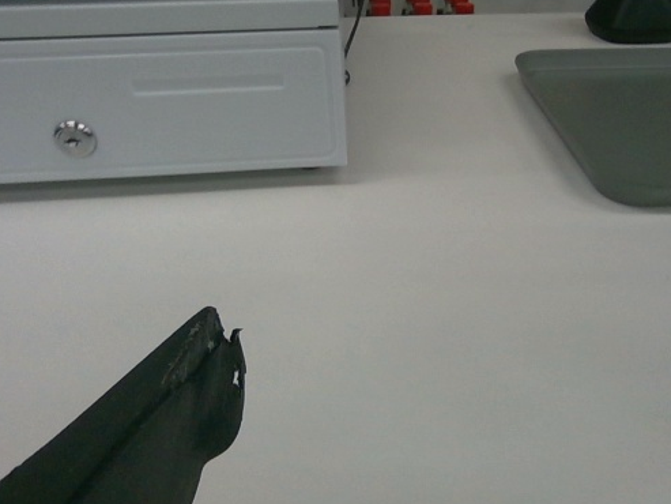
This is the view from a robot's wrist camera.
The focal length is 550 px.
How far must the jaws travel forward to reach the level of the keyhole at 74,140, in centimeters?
19 cm
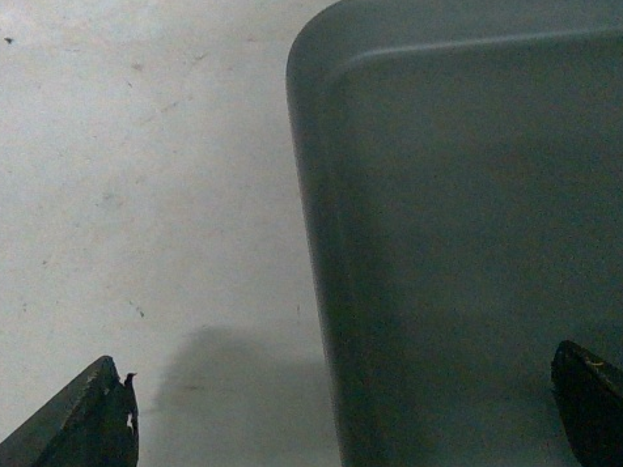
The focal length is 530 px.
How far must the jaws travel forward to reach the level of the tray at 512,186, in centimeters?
5 cm
